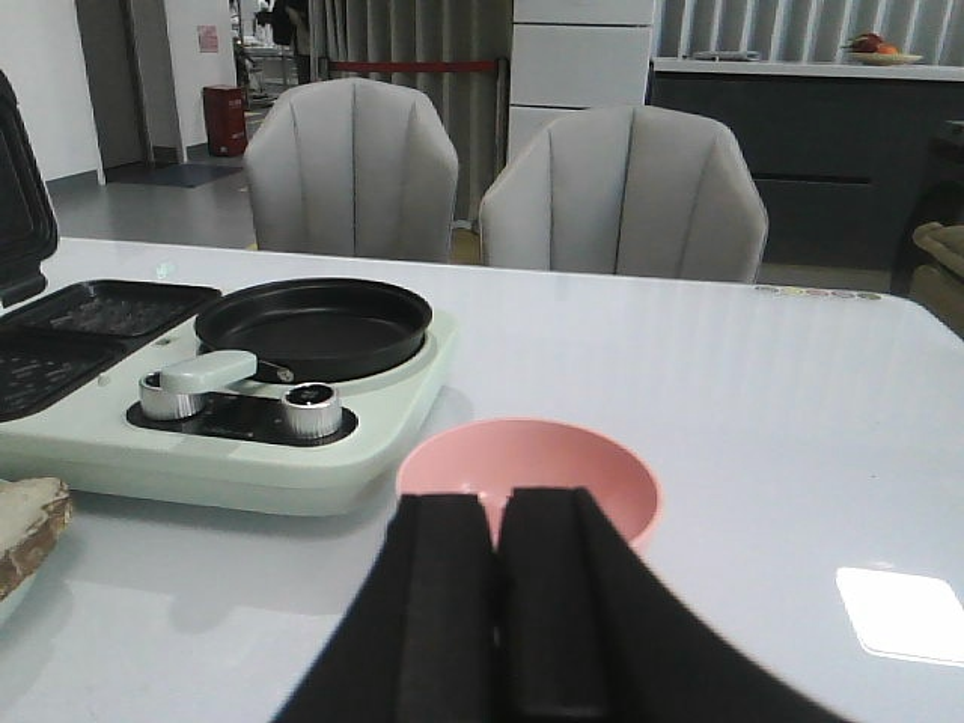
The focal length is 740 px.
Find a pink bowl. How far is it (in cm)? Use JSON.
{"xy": [487, 458], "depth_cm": 42.4}
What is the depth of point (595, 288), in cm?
85.8
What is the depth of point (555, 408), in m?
0.576
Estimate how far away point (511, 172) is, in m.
1.293
